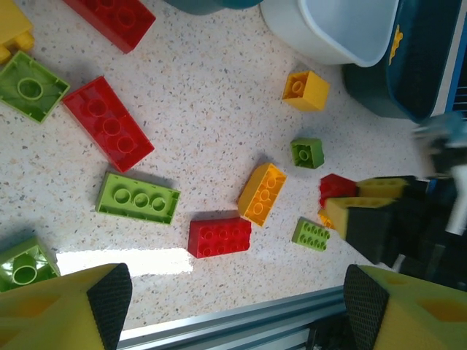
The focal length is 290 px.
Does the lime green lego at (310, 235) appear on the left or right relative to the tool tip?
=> right
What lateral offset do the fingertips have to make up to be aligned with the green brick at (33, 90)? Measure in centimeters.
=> left: 12.9 centimeters
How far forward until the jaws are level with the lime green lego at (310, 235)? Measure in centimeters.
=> approx. 23.7 centimeters
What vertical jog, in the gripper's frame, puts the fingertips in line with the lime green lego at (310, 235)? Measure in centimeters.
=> down: 17.3 centimeters
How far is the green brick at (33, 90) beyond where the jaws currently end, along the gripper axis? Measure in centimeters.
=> approx. 11.1 centimeters
